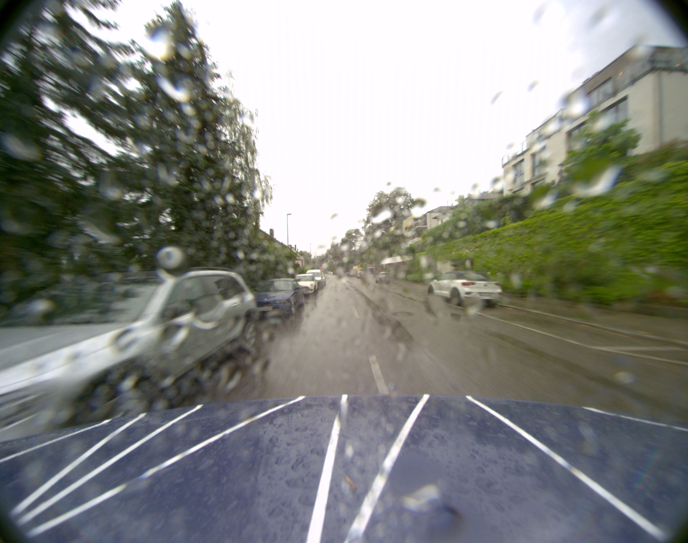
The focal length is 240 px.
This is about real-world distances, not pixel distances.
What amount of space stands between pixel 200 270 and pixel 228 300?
7.76m

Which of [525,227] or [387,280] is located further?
[387,280]

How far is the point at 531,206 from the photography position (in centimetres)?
1583

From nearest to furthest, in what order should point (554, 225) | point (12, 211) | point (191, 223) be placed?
point (12, 211) < point (191, 223) < point (554, 225)

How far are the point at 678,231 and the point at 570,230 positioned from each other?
11.8 ft

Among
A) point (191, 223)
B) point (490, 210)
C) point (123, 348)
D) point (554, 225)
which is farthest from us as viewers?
point (490, 210)

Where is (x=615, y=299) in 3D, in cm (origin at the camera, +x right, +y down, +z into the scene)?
(876, 81, 783)

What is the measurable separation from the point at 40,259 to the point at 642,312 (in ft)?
52.7

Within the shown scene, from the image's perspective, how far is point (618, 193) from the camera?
9.30m

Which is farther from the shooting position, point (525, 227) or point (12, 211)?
point (525, 227)

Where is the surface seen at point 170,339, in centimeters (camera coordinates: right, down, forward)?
(-195, 73, 269)

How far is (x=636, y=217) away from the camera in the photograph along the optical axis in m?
8.57

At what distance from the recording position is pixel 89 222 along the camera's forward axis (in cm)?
654

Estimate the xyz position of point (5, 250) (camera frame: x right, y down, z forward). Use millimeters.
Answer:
(-7317, -510, 5205)

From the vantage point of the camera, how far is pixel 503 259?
1593 cm

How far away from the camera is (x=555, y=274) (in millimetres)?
9509

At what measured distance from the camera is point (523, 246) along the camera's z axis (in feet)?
46.4

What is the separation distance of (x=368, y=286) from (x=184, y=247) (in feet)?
56.8

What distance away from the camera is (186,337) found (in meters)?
2.92

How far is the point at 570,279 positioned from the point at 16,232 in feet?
52.5

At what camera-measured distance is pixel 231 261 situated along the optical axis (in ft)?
41.7

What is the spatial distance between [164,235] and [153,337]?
29.1 ft

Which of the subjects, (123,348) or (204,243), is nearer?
(123,348)
